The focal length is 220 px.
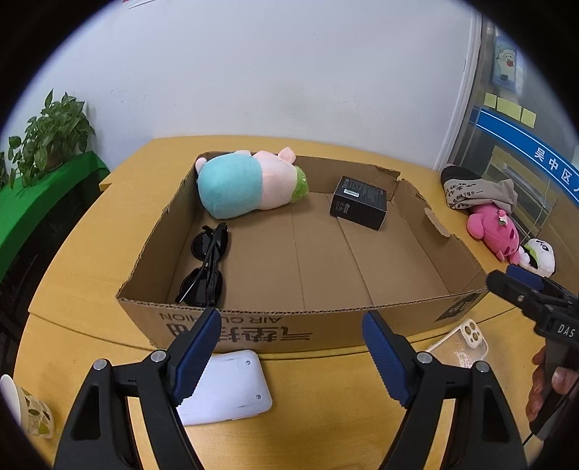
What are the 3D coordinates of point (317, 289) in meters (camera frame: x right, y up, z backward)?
(0.033, -0.050, -0.278)

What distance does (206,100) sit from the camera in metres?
0.633

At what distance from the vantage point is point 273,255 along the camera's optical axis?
0.309 m

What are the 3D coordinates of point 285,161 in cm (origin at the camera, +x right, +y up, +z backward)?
(-1.0, 14.9, -35.1)

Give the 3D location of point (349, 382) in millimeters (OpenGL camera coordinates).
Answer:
(62, -141, -201)

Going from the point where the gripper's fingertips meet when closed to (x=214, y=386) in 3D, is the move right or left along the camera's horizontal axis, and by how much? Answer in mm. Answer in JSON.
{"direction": "left", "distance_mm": 67}

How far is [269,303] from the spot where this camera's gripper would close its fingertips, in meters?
0.127

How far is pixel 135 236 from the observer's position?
0.299 metres

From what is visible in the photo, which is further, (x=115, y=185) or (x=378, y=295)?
(x=115, y=185)

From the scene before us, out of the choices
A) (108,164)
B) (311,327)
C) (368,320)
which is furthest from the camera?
(108,164)

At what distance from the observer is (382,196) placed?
0.401m

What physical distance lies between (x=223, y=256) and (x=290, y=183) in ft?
0.521

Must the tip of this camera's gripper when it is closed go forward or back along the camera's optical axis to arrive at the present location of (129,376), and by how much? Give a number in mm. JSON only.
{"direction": "back", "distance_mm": 72}

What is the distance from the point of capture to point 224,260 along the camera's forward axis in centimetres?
28.8

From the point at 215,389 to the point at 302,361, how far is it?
0.315 feet

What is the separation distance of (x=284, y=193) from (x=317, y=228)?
0.080 m

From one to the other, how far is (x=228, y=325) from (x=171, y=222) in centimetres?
15.7

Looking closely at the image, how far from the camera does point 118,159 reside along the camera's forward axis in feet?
2.315

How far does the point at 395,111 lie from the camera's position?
0.718 meters

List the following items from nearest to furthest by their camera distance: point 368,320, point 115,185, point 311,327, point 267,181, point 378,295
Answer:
point 368,320 → point 311,327 → point 378,295 → point 267,181 → point 115,185

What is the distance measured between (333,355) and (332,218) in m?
0.250

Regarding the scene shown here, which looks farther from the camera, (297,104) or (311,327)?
(297,104)

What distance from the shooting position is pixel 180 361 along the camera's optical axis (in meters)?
0.069

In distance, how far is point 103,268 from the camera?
0.243m

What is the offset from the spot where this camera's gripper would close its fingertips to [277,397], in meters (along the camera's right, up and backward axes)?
(-0.013, -0.109, -0.053)

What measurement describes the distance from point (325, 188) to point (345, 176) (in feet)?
0.168
